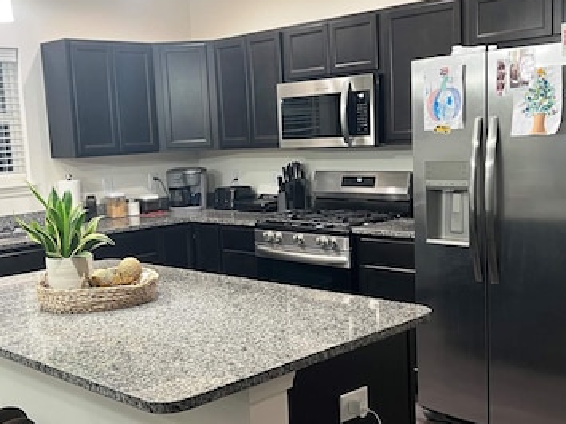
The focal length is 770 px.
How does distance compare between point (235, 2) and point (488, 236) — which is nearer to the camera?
point (488, 236)

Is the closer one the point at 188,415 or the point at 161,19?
the point at 188,415

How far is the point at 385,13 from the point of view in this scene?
4.37 m

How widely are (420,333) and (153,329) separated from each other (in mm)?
1847

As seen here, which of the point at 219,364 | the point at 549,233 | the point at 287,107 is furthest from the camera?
the point at 287,107

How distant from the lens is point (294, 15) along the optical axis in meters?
5.28

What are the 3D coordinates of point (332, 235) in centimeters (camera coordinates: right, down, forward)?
(27, 13, 432)

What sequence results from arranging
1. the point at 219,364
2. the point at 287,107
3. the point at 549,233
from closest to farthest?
the point at 219,364
the point at 549,233
the point at 287,107

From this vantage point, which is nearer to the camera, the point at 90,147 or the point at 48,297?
the point at 48,297

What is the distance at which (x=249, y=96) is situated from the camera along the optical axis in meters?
5.20

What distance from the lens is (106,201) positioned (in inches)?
213

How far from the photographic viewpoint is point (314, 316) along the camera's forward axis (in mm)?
2296

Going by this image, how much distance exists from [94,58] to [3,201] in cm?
111

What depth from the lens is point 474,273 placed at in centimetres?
350

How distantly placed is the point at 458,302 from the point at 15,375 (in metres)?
1.98

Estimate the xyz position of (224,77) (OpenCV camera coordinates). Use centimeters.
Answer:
(-41, -93, 533)

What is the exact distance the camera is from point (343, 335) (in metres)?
2.04

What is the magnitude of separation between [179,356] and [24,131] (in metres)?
3.56

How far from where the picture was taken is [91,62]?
508 centimetres

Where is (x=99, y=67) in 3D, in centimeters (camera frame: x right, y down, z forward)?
(-122, -96, 512)

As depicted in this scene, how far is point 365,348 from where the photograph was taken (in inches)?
87.4

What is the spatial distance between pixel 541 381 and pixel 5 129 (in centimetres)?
364

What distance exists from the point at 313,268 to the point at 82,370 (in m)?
2.68
